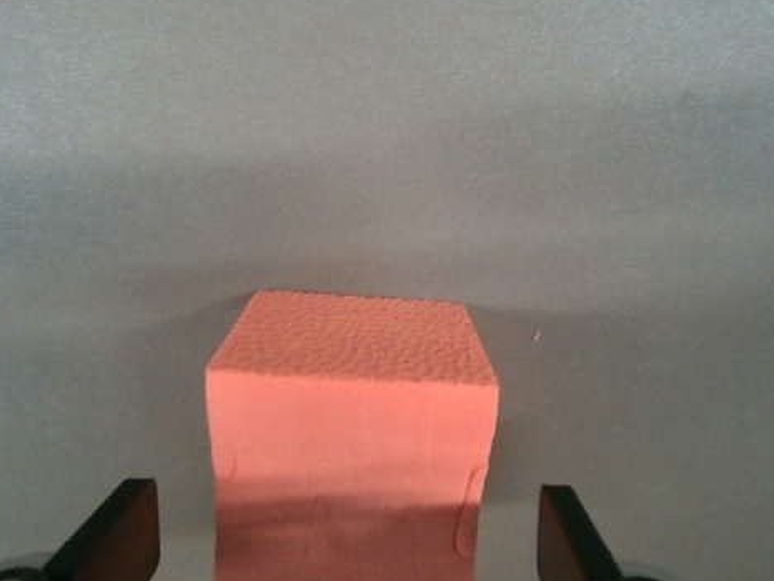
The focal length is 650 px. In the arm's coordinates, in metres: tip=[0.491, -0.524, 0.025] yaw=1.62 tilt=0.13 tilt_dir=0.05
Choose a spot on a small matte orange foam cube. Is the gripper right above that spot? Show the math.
Small matte orange foam cube: at (347, 453)
Going straight down, the gripper lands at: (349, 520)
Error right in the image ≈ 0.003 m
Error up in the image ≈ 0.034 m
Image right, in the arm's axes = (cos(yaw), sin(yaw)) = (cos(1.62), sin(1.62)) = (-0.049, 0.999)
Image up, in the arm's axes = (-sin(yaw), cos(yaw)) = (-0.999, -0.049)
Move = error right × image right + error up × image up = 0.003 × (-0.049, 0.999) + 0.034 × (-0.999, -0.049) = (-0.034, 0.001) m
Target = tip + move = (0.491, -0.524) + (-0.034, 0.001) = (0.457, -0.523) m
Length of the move = √((-0.034)² + 0.001²) = 0.034 m
Lined up (within 0.02 m)? 0.034 ≥ 0.02, so no
